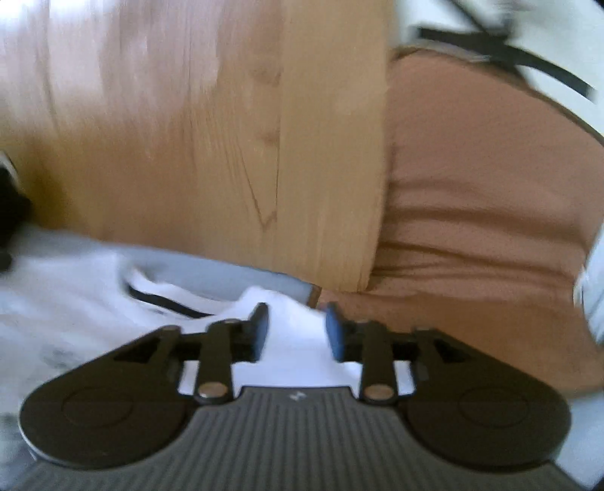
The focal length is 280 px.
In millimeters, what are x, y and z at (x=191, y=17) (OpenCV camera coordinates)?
(-93, -200, 169)

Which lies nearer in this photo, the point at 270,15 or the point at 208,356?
the point at 208,356

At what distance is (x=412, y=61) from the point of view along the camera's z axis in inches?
6.52

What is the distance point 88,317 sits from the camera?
9.53 inches

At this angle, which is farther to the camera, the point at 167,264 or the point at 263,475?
the point at 167,264

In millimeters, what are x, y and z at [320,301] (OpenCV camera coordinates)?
(22, 55, 276)

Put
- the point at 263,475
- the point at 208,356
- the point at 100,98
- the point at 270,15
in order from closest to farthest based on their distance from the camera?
the point at 263,475, the point at 208,356, the point at 270,15, the point at 100,98

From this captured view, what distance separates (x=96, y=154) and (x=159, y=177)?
101mm

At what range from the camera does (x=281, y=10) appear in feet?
0.535

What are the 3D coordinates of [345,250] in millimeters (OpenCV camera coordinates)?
(44, 3, 261)

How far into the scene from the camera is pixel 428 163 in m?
0.201

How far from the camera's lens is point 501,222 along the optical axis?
0.670 feet

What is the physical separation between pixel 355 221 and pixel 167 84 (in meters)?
0.217

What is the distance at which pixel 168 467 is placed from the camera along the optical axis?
3.2 cm

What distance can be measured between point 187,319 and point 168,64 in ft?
0.809

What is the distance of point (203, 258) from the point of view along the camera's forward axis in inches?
12.03

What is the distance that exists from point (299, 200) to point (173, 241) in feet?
0.519

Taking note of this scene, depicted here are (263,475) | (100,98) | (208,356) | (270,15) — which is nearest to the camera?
(263,475)

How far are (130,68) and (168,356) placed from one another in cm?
27.7

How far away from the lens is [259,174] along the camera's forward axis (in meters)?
0.243

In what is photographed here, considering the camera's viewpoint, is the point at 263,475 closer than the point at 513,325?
Yes

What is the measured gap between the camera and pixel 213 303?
280 mm

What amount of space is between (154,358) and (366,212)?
20.8 centimetres
